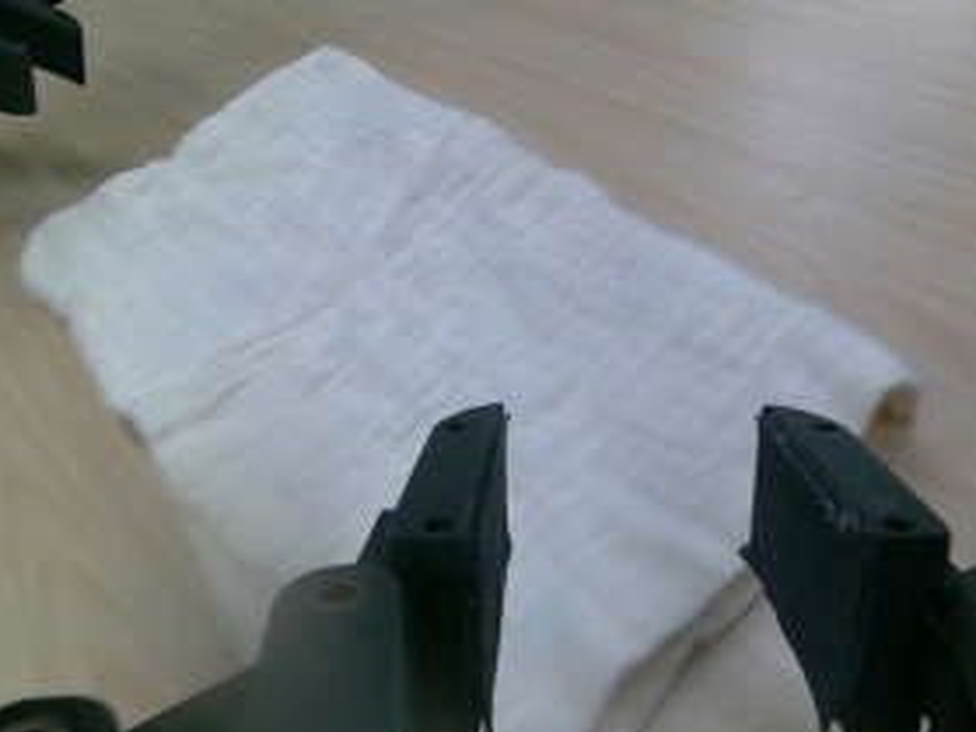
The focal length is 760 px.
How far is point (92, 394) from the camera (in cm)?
23.4
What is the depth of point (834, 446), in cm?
8.8
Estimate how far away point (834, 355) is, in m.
0.173
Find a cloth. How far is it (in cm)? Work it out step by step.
Pixel: (404, 330)
Edge pixels: (222, 572), (600, 193)
Size in the image = √((600 − 222)² + (572 − 193)²) = 535 px
Actual size ≈ 14.8 cm
Distance = focal length × actual size / size in the image = 760 × 14.8 / 535 = 21.0 cm
